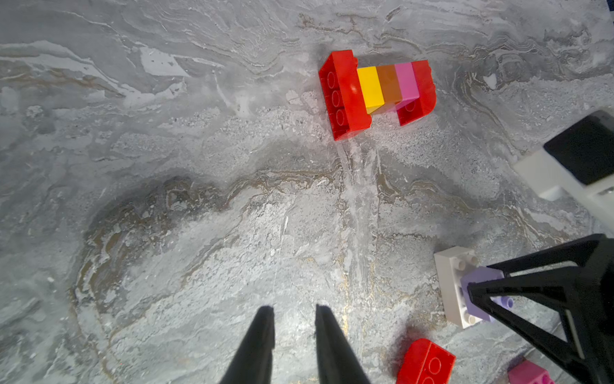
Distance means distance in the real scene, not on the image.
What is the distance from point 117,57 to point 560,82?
51.3 cm

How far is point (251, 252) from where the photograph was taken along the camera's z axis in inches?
7.54

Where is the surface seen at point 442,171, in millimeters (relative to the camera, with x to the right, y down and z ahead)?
(145, -21, 258)

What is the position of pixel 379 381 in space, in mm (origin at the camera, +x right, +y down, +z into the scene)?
(67, 164, 224)

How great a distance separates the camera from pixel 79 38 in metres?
0.160

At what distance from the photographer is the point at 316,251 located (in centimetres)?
20.9

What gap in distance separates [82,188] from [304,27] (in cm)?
21.8

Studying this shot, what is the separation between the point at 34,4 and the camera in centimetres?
15.3

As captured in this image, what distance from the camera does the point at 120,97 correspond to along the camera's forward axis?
16.7 cm

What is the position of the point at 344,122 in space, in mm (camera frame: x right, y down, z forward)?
(31, -56, 202)

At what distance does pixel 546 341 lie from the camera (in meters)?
0.191

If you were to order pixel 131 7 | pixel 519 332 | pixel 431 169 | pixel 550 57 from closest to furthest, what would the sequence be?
pixel 131 7
pixel 519 332
pixel 431 169
pixel 550 57

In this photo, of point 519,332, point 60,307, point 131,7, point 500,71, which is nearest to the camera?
point 60,307

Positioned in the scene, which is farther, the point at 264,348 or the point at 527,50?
the point at 527,50

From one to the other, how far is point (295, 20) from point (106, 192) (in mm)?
206

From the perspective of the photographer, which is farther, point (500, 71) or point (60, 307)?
point (500, 71)

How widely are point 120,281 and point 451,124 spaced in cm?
33.5

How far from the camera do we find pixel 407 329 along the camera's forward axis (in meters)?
0.235

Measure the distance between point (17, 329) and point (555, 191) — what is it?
1.188 feet

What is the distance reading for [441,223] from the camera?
254 mm

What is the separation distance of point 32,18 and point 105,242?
15.5 centimetres

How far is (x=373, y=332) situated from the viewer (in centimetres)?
22.3

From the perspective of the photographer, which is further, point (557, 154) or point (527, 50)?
point (527, 50)
